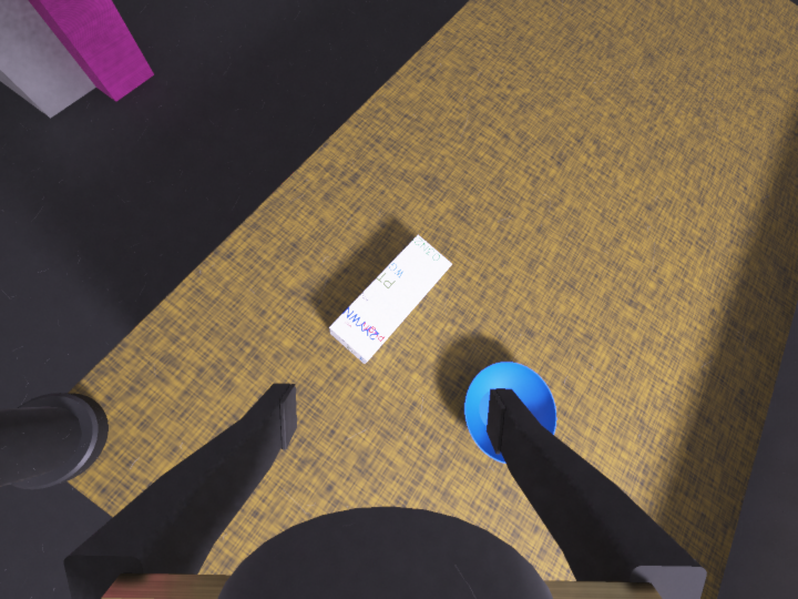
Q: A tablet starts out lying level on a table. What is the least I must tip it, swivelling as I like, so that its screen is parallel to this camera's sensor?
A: 18 deg
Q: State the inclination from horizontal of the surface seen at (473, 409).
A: 41 deg
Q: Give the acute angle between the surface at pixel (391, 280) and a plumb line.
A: 90 deg
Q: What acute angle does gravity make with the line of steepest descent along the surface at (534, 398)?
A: 43 deg
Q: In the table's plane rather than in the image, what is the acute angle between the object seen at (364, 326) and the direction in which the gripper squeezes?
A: 51 deg
